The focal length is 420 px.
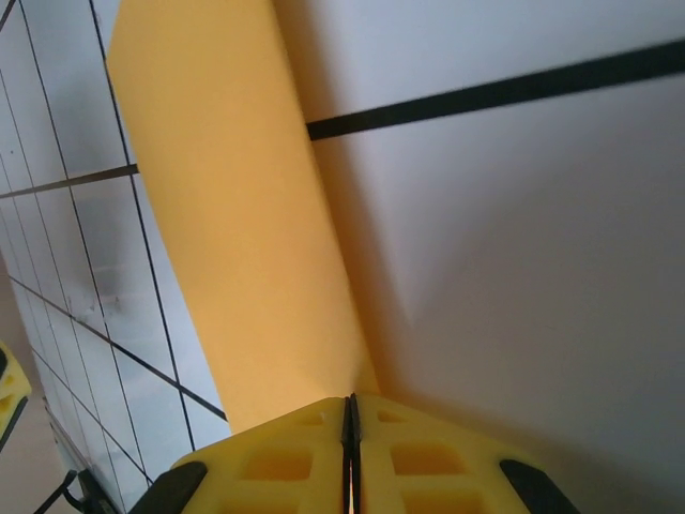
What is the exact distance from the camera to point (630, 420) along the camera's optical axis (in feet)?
0.208

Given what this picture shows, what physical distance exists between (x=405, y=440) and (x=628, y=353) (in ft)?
0.120

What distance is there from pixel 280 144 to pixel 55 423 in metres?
0.682

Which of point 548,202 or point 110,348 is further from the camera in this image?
point 110,348

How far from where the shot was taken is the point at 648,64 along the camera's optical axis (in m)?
0.052

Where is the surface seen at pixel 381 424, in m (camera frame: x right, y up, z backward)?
(0.007, -0.029, -0.075)

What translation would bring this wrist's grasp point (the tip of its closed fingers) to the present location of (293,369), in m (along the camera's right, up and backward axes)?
(-0.016, 0.004, -0.025)

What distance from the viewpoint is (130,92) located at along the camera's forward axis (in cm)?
15.4

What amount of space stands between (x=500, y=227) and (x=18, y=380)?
0.187 meters

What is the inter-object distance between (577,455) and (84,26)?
21.9 cm

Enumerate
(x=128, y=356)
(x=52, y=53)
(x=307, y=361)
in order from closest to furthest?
(x=307, y=361), (x=52, y=53), (x=128, y=356)

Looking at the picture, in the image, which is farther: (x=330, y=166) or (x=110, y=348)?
(x=110, y=348)

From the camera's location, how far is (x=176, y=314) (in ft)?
0.584

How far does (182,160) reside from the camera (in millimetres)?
136

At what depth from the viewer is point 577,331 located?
0.066 m

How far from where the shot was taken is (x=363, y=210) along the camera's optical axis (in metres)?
0.090

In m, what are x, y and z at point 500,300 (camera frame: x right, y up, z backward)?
(0.028, -0.007, -0.074)

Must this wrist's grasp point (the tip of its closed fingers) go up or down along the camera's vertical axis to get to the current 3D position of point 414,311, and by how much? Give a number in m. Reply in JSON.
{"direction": "up", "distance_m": 0.024}

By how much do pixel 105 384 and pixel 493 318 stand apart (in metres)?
0.319

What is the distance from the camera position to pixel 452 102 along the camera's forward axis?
71mm

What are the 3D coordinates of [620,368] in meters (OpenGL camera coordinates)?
(0.042, -0.016, -0.063)

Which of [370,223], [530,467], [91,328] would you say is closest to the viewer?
[530,467]

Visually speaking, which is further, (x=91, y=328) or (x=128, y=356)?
(x=91, y=328)

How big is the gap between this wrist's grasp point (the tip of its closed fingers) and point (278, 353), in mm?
36

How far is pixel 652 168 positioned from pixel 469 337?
0.132ft

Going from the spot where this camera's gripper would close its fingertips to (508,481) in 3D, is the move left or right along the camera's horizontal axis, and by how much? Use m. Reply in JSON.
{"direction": "right", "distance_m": 0.021}

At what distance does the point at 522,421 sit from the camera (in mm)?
76
